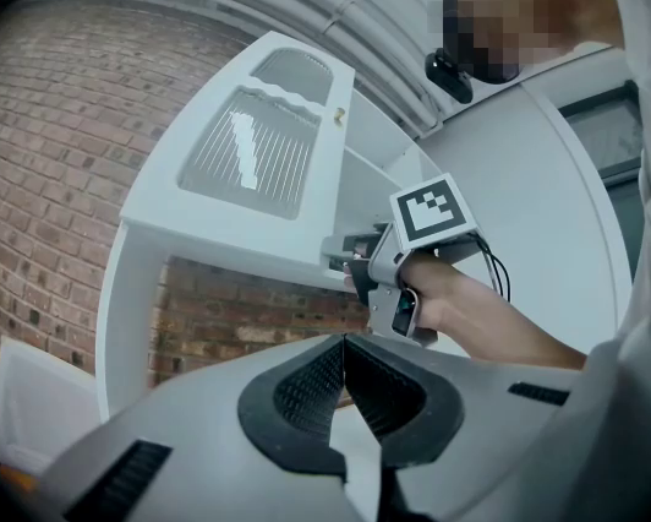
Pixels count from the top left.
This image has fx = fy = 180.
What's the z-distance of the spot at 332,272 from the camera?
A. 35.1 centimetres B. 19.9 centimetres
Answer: A
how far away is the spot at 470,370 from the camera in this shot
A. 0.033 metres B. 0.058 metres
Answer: B
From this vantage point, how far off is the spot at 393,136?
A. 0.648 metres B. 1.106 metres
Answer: A
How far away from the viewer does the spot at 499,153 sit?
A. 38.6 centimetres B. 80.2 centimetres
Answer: B
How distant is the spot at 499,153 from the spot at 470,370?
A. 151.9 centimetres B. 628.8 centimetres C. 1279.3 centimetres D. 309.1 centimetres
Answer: A
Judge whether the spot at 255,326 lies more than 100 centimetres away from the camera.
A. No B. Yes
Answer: A
